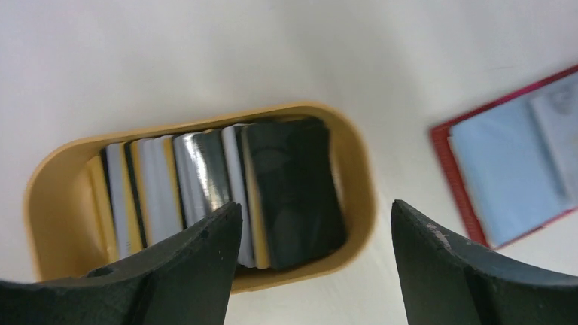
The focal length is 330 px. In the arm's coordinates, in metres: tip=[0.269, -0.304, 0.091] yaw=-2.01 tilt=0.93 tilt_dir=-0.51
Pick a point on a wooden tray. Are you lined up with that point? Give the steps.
Wooden tray: at (58, 208)
Going straight down, the gripper lands at: (308, 202)
Offset right in the picture ≈ -0.146 m
Offset up in the picture ≈ -0.004 m
Picture right, in the arm's axes = (cos(yaw), sin(yaw)) = (cos(-2.01), sin(-2.01)) = (-0.425, -0.905)
Picture up, in the arm's axes = (-sin(yaw), cos(yaw)) = (0.905, -0.425)
Move = offset right · picture right + offset up · picture up = -0.146 · (-0.425, -0.905) + (-0.004) · (0.905, -0.425) = (0.058, 0.134) m
Goal = tip + move = (0.269, -0.304) + (0.058, 0.134) = (0.327, -0.170) m
Distance to move = √(0.058² + 0.134²) = 0.146 m
Lined up (within 0.02 m)? 0.146 ≥ 0.02, so no
